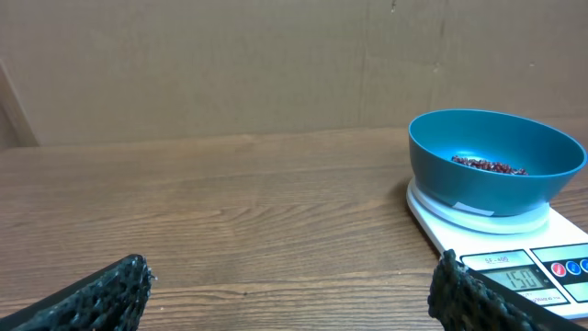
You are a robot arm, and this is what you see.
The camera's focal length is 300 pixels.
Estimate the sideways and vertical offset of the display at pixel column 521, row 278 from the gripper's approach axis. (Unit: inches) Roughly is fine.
right 8, down 5
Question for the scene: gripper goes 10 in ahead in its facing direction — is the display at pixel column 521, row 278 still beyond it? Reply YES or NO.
NO
